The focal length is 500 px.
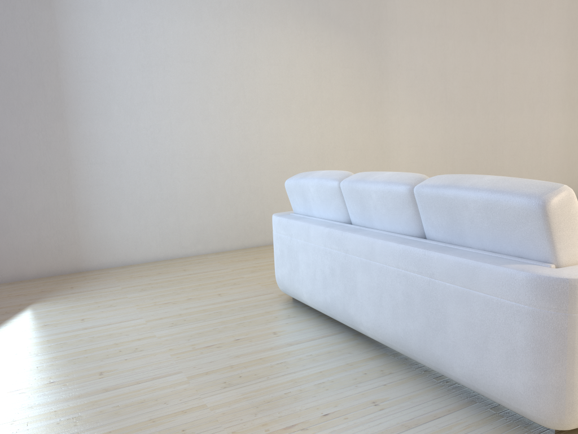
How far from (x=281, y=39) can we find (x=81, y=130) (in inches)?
85.0

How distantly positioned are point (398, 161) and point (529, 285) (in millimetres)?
4475

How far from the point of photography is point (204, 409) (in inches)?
77.2

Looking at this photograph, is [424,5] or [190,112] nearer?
[190,112]

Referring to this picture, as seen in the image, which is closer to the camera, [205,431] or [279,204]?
[205,431]

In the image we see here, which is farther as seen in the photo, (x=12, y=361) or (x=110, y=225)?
(x=110, y=225)

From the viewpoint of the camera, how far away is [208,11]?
4.73 meters

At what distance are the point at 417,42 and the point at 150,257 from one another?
391 centimetres

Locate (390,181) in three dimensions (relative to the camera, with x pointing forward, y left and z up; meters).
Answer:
(2.29, -0.46, 0.16)

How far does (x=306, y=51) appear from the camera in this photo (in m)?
5.25

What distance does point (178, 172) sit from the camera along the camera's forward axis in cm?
475

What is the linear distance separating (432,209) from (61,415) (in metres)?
1.70

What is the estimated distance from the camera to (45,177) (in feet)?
13.9

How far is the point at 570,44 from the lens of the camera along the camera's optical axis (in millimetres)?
7170

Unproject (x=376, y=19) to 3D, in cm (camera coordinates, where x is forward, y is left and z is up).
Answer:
(561, -98, 221)

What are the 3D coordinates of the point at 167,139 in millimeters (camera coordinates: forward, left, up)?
(4677, 1136, 725)

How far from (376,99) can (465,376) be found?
431cm

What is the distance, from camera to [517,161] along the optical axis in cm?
690

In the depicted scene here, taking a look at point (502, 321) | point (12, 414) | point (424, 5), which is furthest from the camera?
point (424, 5)

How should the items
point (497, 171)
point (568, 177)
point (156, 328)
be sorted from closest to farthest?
point (156, 328) < point (497, 171) < point (568, 177)

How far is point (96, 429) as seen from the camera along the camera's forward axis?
1.85 meters

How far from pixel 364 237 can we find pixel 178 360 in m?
1.08

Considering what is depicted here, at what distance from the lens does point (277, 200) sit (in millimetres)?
5266
